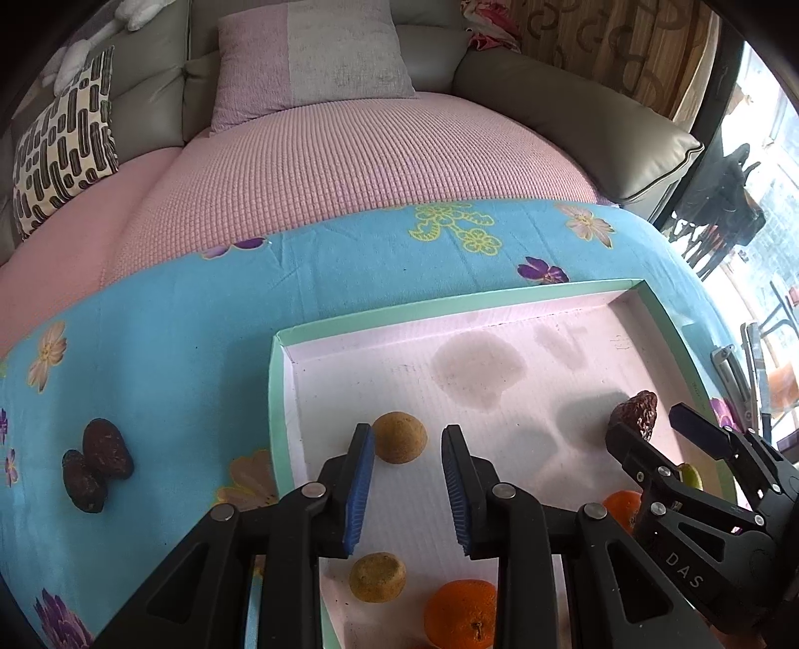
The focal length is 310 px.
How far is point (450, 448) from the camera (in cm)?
10.0
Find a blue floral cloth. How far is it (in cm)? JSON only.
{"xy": [165, 354], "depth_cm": 16.6}
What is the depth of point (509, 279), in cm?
22.0
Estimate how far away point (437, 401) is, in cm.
16.7
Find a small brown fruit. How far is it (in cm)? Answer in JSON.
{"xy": [400, 436], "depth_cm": 13.5}
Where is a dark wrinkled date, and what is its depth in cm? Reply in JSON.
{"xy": [639, 411], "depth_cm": 14.2}
